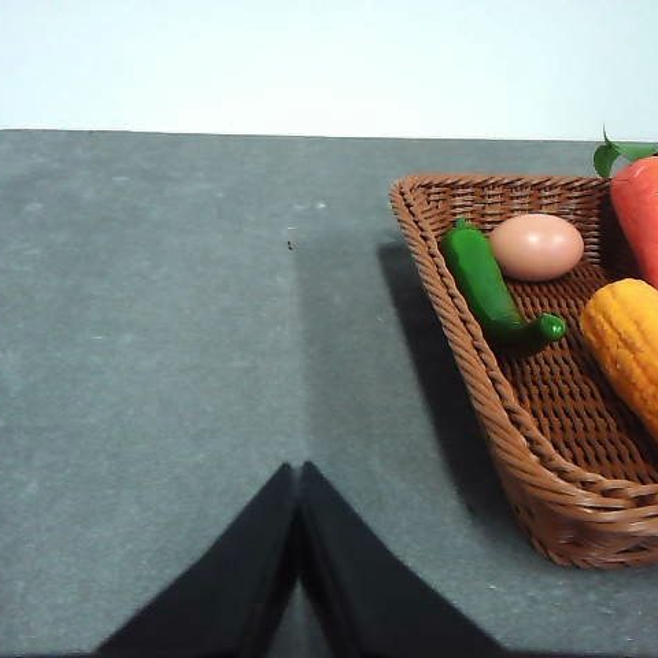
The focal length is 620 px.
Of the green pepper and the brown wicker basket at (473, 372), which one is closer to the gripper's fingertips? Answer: brown wicker basket
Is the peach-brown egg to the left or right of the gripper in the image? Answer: right
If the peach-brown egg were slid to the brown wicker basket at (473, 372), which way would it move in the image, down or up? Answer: down
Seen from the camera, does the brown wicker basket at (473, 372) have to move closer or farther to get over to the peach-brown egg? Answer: farther
